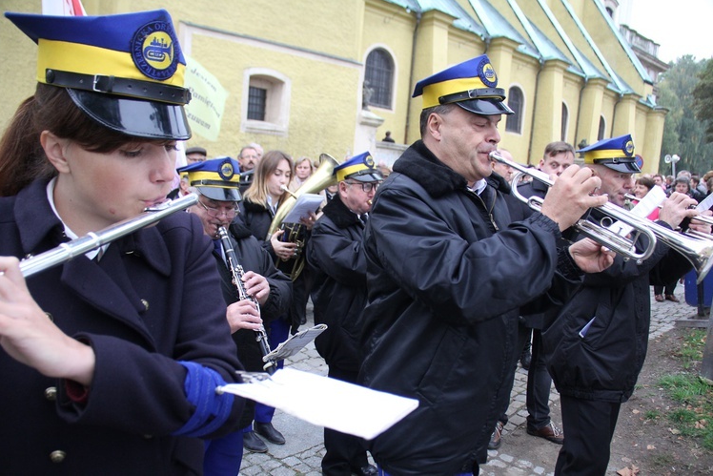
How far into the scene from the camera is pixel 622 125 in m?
31.9

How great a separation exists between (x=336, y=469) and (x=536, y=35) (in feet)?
89.4

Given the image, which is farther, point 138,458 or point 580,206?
point 580,206

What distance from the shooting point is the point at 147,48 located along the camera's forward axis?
1.39 metres

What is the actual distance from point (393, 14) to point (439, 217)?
62.2ft

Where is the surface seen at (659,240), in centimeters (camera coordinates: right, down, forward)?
(190, 2, 346)

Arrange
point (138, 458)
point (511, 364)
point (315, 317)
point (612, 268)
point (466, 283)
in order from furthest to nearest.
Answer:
point (315, 317) > point (612, 268) > point (511, 364) > point (466, 283) > point (138, 458)

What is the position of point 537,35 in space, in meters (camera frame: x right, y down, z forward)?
(9.05, -10.12, 27.55)

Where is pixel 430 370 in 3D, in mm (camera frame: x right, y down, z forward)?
(301, 539, 2241)

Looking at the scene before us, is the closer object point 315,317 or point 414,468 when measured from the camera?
point 414,468

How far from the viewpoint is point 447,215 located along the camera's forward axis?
93.0 inches

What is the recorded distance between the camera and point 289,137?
47.9 ft

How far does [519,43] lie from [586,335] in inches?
868

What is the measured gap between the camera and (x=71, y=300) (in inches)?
53.6

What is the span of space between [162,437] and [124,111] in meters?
0.87

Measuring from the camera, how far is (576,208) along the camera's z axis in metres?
2.25

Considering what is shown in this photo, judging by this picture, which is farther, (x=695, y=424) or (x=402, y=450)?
(x=695, y=424)

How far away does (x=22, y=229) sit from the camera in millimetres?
1366

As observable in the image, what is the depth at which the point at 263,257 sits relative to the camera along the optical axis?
3977 mm

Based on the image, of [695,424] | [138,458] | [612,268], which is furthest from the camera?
[695,424]

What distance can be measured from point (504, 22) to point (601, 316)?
24.8m

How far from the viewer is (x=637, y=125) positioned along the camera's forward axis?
110 feet

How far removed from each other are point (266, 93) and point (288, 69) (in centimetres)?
92
